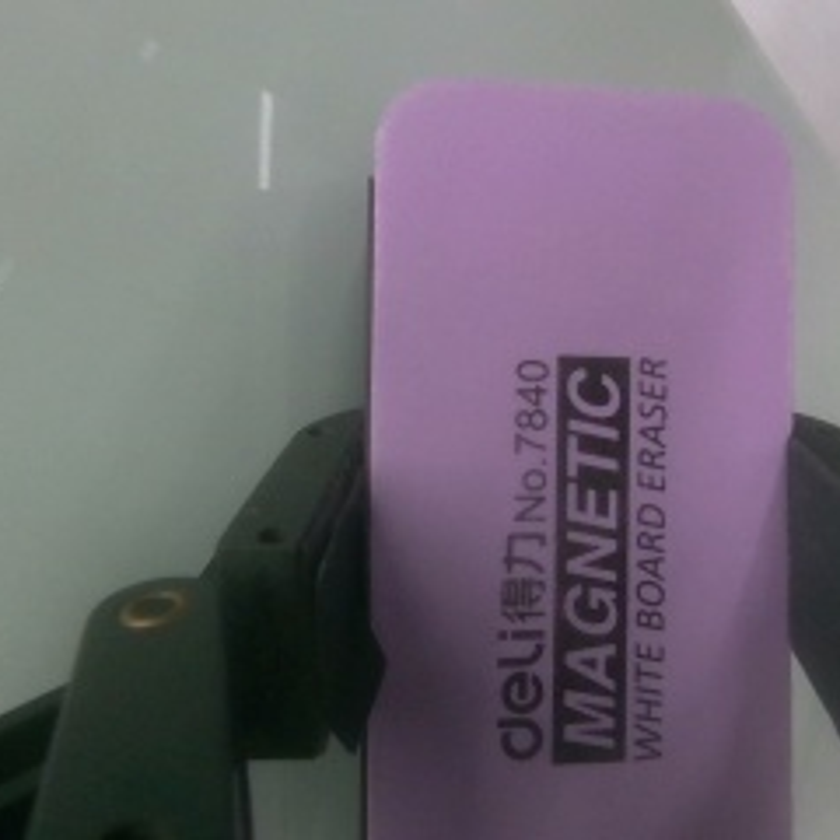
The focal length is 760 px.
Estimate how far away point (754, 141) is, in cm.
8.4
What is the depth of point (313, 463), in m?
0.08
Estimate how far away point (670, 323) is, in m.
0.08
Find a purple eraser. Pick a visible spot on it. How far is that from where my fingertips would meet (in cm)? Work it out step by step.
Where the fingertips would meet: at (558, 470), depth: about 11.4 cm
Purple eraser: at (582, 351), depth: about 8.0 cm
Forward = object depth - fingertip depth = 8.0 - 11.4 = -3.4 cm
Right of the fingertips: about 0.0 cm
Down from the fingertips: about -1.5 cm
Straight-line distance = sqrt(forward^2 + right^2 + down^2) = sqrt((-3.4)^2 + 0.0^2 + (-1.5)^2) = 3.7 cm
